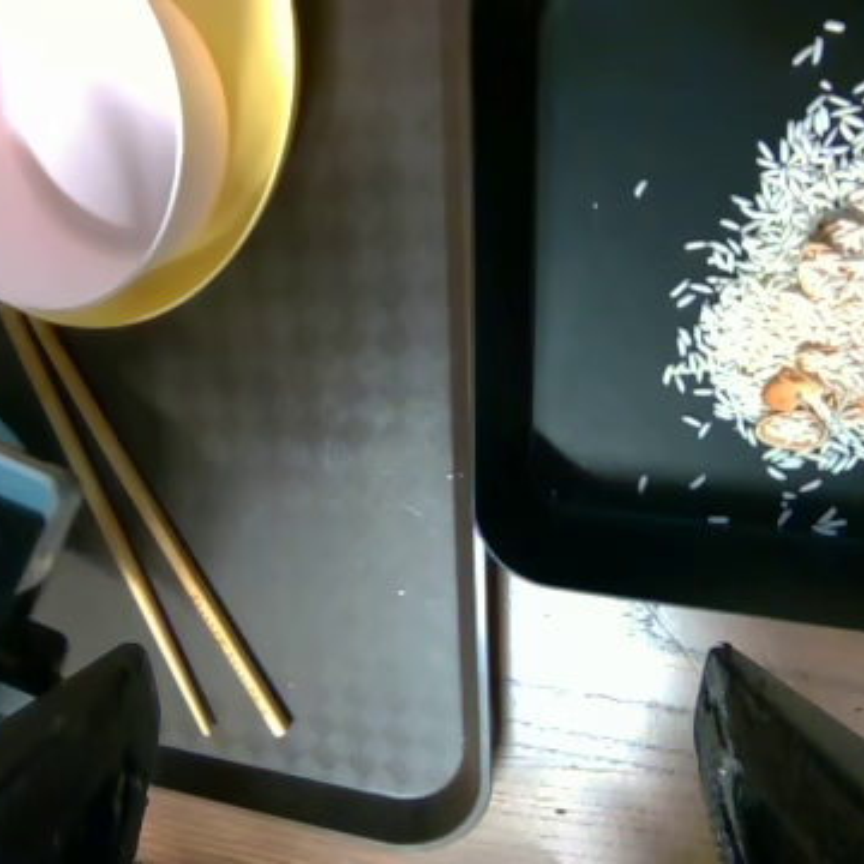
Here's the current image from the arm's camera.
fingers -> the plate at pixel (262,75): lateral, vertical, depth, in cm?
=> left 5.1; up 7.1; forward 20.3
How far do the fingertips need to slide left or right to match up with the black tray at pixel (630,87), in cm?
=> right 6.1
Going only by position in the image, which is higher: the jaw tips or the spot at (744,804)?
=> the jaw tips
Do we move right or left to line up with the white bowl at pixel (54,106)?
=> left
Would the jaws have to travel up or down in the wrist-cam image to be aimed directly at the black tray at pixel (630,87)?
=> up
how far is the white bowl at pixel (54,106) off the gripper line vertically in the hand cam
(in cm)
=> up 6.1
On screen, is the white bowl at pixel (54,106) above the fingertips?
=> yes
